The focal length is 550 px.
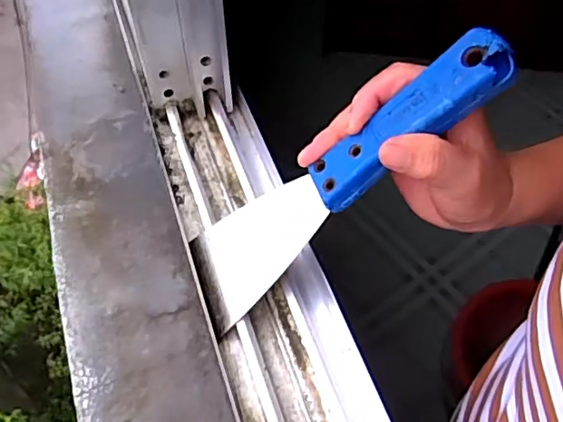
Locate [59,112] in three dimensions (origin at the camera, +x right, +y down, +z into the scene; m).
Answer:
(-0.180, -0.080, 0.451)

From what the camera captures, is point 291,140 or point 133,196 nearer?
point 133,196

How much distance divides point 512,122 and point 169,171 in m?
1.565

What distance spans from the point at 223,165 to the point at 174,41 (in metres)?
0.094

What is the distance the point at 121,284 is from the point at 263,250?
102mm

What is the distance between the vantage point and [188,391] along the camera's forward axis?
1.040ft

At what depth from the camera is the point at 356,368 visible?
310mm

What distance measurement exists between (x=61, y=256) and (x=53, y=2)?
0.296 meters

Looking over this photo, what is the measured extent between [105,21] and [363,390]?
0.412 m

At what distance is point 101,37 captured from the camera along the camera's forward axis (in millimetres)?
509

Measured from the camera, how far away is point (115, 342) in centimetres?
33.8

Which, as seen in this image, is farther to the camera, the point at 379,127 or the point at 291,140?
the point at 291,140

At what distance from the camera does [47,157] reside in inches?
16.97

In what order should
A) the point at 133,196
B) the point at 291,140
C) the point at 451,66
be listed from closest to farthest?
the point at 451,66, the point at 133,196, the point at 291,140

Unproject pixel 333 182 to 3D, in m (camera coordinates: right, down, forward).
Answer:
(0.029, -0.015, 0.300)

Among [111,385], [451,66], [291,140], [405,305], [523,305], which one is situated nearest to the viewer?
[451,66]

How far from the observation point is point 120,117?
44.7cm

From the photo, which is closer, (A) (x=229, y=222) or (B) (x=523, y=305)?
(A) (x=229, y=222)

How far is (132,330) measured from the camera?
0.341 meters

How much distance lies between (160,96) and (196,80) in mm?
34

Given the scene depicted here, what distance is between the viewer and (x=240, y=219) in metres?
0.350

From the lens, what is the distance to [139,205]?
0.396 meters

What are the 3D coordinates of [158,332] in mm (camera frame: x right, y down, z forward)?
(-76, 75, 339)
